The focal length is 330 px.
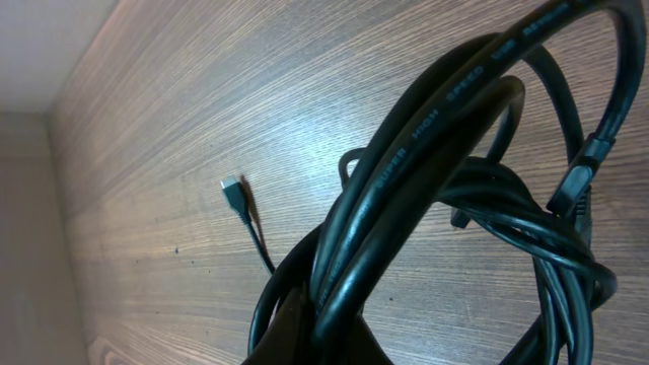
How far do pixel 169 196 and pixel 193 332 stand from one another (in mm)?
188

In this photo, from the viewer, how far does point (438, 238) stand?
8.53 inches

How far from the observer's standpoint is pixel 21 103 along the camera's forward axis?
29.17 inches

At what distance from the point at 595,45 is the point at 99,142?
690 mm

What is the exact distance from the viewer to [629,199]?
0.155 metres

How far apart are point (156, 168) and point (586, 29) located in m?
0.474

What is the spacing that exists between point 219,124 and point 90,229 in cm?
51.9

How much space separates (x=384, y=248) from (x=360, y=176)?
0.055ft

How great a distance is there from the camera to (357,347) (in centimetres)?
6.0

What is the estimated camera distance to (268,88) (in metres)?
0.303

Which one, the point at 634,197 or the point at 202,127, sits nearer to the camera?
the point at 634,197

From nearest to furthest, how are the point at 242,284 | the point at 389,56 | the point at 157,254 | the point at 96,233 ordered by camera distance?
the point at 389,56, the point at 242,284, the point at 157,254, the point at 96,233

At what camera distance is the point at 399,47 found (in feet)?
0.720

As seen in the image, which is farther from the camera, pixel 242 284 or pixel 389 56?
pixel 242 284

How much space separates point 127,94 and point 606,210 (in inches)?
22.53

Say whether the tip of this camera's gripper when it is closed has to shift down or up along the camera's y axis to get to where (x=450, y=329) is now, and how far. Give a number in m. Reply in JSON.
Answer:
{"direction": "down", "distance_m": 0.063}

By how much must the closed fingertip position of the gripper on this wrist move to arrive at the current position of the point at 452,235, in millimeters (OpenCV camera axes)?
(84, 0, 115)

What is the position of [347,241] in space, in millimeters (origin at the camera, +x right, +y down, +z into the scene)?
(5, 13, 69)

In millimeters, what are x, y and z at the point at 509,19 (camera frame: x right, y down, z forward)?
(103, -89, 178)

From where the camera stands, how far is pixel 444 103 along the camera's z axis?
0.219 ft

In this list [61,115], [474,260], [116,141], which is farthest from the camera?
[61,115]

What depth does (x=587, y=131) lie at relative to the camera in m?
0.162

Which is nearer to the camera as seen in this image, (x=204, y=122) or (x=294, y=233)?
(x=294, y=233)

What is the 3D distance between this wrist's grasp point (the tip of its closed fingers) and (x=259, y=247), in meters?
0.248

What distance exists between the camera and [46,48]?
56.9 cm

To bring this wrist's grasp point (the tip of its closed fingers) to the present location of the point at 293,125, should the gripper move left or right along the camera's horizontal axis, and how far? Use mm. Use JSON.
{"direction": "left", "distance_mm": 24}

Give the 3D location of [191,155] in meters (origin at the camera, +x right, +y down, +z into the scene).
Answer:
(-0.158, -0.032, 0.399)
